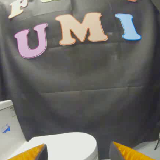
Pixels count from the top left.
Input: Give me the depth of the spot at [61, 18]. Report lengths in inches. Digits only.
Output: 33.9
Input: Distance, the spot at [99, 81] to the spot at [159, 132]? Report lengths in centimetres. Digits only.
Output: 87.0
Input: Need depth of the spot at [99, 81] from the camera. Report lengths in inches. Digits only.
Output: 33.7
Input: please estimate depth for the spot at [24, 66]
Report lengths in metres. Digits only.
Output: 0.914
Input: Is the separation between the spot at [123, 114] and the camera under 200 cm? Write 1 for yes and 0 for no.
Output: 1
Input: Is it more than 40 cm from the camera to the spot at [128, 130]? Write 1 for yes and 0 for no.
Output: 1
